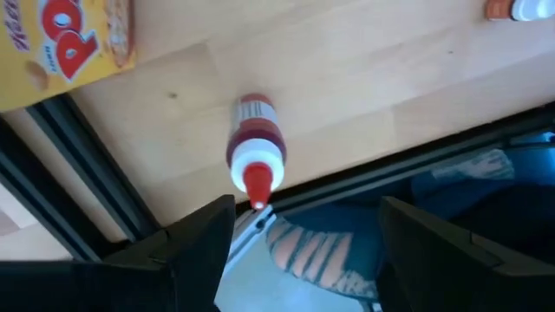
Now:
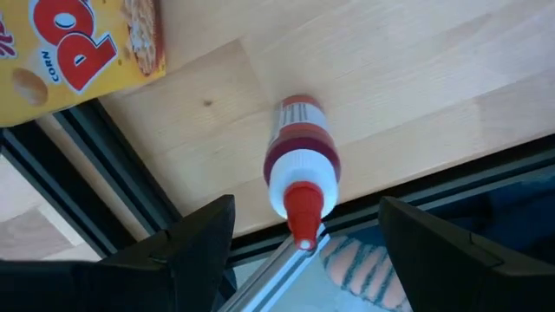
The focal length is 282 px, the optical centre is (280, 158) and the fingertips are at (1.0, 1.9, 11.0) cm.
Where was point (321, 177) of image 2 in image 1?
[272, 160]
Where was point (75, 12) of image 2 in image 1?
[70, 13]
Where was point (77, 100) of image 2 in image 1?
[68, 88]
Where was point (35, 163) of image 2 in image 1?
out of view
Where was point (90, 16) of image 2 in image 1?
[81, 15]
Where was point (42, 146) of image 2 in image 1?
out of view
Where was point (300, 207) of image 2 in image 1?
[256, 182]
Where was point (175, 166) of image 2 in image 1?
[137, 151]
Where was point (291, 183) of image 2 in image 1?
[250, 163]
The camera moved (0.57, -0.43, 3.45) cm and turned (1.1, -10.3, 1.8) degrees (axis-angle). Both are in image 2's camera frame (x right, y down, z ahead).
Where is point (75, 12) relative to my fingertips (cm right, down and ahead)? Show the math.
Match in image 1: (70, 13)
Lens distortion: small
With the camera's turn undone = (70, 13) rotated by (-1.1, 10.3, -1.8) degrees = (138, 40)
Disparity in x = 138 - 75 = 63 px
Pixels from centre = 138 - 280 = -142 px
Depth = (focal length × move right - pixels from centre × move ahead) / disparity = (282 × 0.57 - (-142) × 3.45) / 63 = (160.74 - (-489.9)) / 63 = 650.64 / 63 = 10.3 cm
Right of the camera = (x - centre x) × depth / focal length = (75 - 280) × 10.3 / 282 = -7.5 cm
Down from the camera = (y - centre y) × depth / focal length = (12 - 158) × 10.3 / 282 = -5.3 cm
Offset = (right, down, depth) - fingertips = (-7.5, -5.3, 10.3) - (1.0, 1.9, 11.0) = (-8.5, -7.2, -0.7) cm
If I closed now, would that point be between the fingertips? no
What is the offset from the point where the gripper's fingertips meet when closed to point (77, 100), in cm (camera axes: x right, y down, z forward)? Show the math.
Match in image 1: (68, 88)
Lens distortion: small
With the camera's turn undone = (68, 88) rotated by (-1.1, 10.3, -1.8) degrees = (138, 106)
Disparity in x = 138 - 77 = 61 px
Pixels from centre = 138 - 280 = -142 px
Depth = (focal length × move right - pixels from centre × move ahead) / disparity = (282 × 0.57 - (-142) × 3.45) / 61 = (160.74 - (-489.9)) / 61 = 650.64 / 61 = 10.7 cm
Right of the camera = (x - centre x) × depth / focal length = (77 - 280) × 10.7 / 282 = -7.7 cm
Down from the camera = (y - centre y) × depth / focal length = (100 - 158) × 10.7 / 282 = -2.2 cm
Offset = (right, down, depth) - fingertips = (-7.7, -2.2, 10.7) - (1.0, 1.9, 11.0) = (-8.7, -4.1, -0.3) cm
If I closed now, would that point be between the fingertips? no
